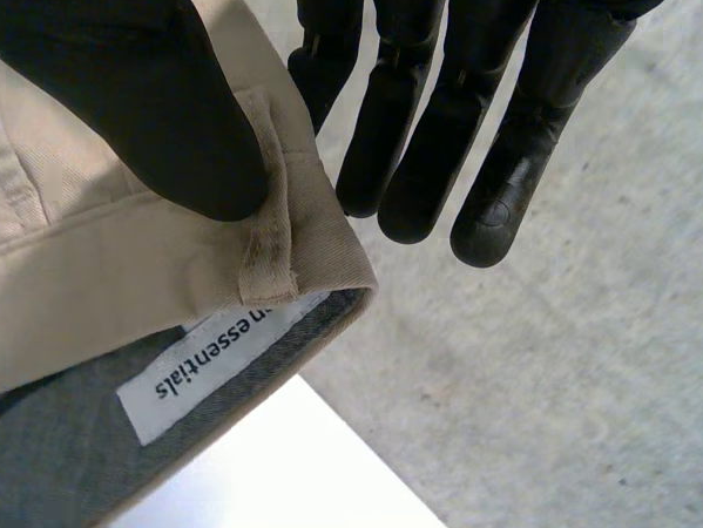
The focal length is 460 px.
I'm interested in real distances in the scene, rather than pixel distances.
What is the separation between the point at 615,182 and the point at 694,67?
0.14 metres

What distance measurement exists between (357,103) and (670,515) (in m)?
0.63

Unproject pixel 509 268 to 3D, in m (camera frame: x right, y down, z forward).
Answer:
(0.193, 0.005, 0.570)

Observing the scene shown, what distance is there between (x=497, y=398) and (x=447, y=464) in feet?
0.37

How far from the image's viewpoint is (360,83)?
586 mm

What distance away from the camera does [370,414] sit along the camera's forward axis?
2.082 feet

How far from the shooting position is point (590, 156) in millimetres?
535

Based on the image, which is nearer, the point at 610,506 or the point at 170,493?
the point at 170,493

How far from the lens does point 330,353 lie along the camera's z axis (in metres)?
0.64

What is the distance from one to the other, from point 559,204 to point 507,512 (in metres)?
0.40

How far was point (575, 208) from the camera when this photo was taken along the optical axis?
0.55 metres

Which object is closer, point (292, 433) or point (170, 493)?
point (170, 493)

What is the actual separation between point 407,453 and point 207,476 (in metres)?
0.31

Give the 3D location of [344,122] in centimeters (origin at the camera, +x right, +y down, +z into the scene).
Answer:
(-0.9, -18.3, 59.5)

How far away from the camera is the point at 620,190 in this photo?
1.747 feet

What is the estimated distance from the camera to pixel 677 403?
545mm

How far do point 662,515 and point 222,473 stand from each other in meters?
0.52

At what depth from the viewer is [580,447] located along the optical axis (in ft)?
1.89

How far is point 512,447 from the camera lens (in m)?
0.59

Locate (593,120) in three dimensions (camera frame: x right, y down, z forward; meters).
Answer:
(0.277, -0.165, 0.530)
